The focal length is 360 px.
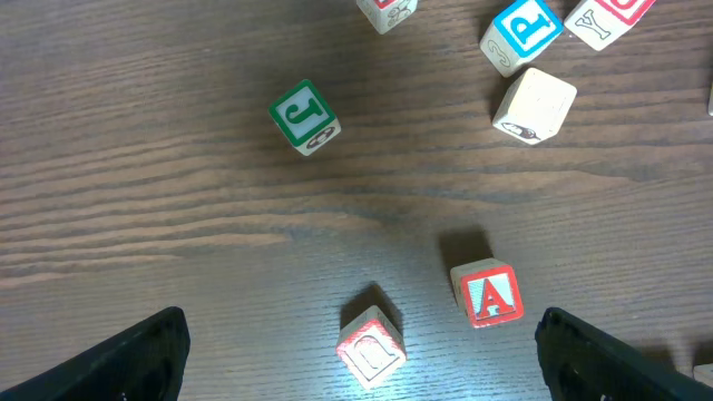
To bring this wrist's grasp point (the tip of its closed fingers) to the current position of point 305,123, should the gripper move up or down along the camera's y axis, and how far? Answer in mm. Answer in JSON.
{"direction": "up", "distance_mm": 78}

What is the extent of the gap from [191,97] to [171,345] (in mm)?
197

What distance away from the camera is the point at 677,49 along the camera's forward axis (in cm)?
22.8

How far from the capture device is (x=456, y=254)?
230 mm

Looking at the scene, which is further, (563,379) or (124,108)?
(124,108)

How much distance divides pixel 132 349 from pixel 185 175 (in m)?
0.184

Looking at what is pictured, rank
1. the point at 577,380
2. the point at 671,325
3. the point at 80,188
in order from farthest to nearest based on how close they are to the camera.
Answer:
the point at 80,188 → the point at 671,325 → the point at 577,380

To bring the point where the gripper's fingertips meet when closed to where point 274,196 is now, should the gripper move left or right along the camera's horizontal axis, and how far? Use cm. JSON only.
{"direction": "left", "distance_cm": 5.4}

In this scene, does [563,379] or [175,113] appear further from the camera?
[175,113]

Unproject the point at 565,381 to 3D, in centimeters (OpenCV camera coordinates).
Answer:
(4.6, 4.0, 7.9)

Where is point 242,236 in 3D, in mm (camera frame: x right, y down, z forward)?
(-76, 23, 237)

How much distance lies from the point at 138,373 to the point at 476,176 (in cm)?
20.3

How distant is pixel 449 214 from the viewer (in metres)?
0.231

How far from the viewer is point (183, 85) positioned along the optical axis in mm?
242

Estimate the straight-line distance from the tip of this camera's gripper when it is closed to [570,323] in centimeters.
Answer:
5.1

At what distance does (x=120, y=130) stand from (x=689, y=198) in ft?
1.218

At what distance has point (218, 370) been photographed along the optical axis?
0.769 feet

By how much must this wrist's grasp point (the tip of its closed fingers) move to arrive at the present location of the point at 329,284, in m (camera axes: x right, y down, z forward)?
(-0.018, 0.020, 0.138)

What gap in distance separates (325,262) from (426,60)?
0.146 meters

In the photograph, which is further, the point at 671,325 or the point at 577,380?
the point at 671,325

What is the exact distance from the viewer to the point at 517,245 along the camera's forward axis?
0.749ft

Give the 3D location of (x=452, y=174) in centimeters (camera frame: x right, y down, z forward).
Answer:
(6.0, -1.7, 23.1)

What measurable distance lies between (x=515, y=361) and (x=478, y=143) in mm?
140

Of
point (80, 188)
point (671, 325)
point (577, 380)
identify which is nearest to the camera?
point (577, 380)

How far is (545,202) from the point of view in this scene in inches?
8.99

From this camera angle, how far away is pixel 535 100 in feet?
0.658

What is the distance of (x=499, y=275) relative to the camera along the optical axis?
198mm
